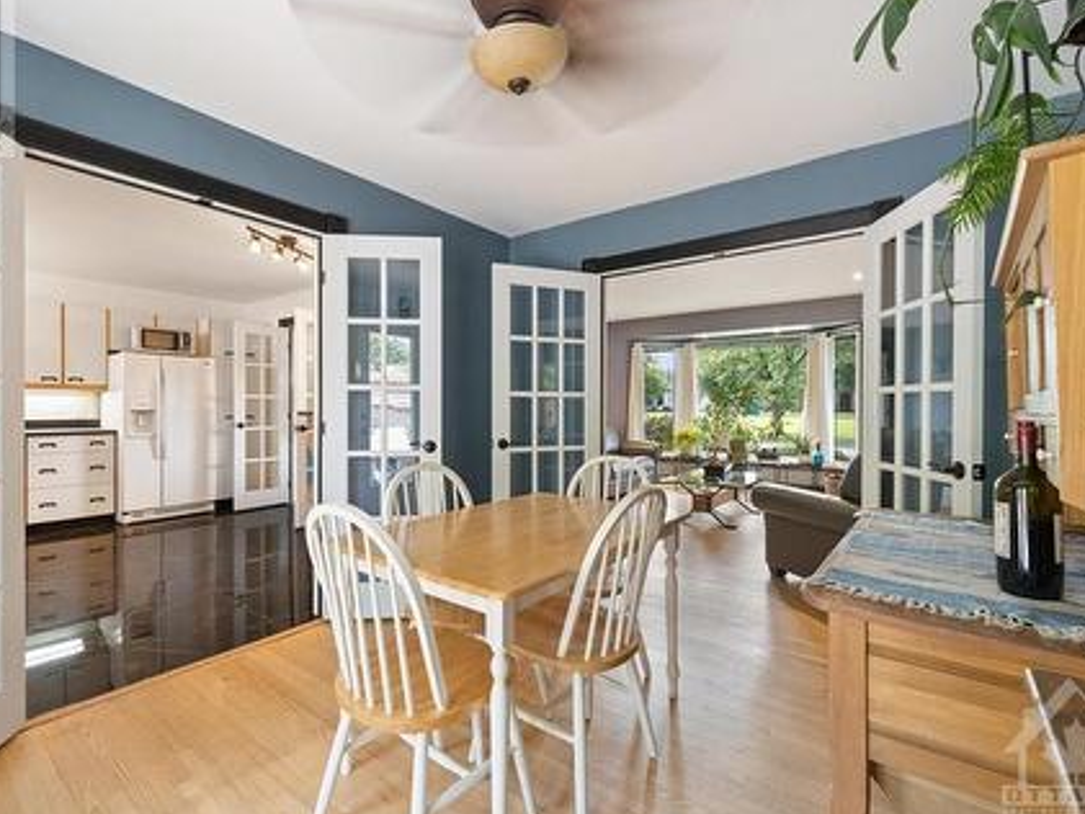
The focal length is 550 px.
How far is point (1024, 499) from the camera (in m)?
0.911
